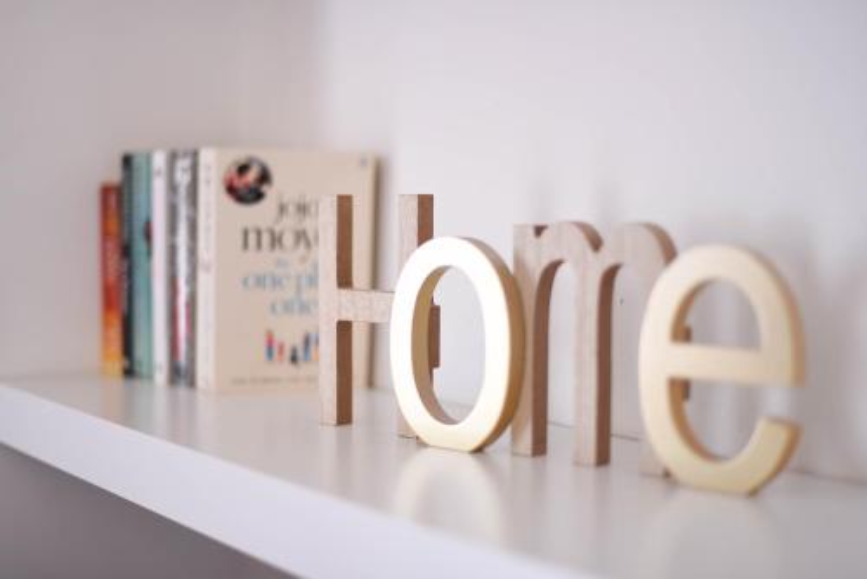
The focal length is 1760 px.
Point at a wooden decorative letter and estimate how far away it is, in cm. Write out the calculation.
Pixel: (588, 323)
Endpoints: (543, 453), (593, 229)
Apparent span = sqrt((593 - 543)**2 + (453 - 229)**2) = 230 px
Physical span ~ 15.2 cm
Distance from the camera = focal length * physical span / apparent span = 1760 * 15.2 / 230 = 116.3 cm
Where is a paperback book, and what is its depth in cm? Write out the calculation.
Pixel: (271, 262)
Endpoints: (247, 387), (292, 151)
Apparent span = sqrt((292 - 247)**2 + (387 - 151)**2) = 240 px
Physical span ~ 19.9 cm
Distance from the camera = focal length * physical span / apparent span = 1760 * 19.9 / 240 = 145.9 cm
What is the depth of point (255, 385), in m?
1.461
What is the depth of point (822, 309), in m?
1.156
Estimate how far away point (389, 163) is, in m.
1.489
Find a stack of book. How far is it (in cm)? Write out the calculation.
Pixel: (226, 262)
Endpoints: (104, 342), (375, 165)
Apparent span = sqrt((375 - 104)**2 + (342 - 165)**2) = 324 px
Physical span ~ 27.0 cm
Distance from the camera = focal length * physical span / apparent span = 1760 * 27.0 / 324 = 146.7 cm
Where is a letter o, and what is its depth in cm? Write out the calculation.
Pixel: (496, 344)
Endpoints: (453, 238), (460, 449)
Apparent span = sqrt((460 - 453)**2 + (449 - 238)**2) = 211 px
Physical span ~ 14.4 cm
Distance from the camera = focal length * physical span / apparent span = 1760 * 14.4 / 211 = 120.1 cm
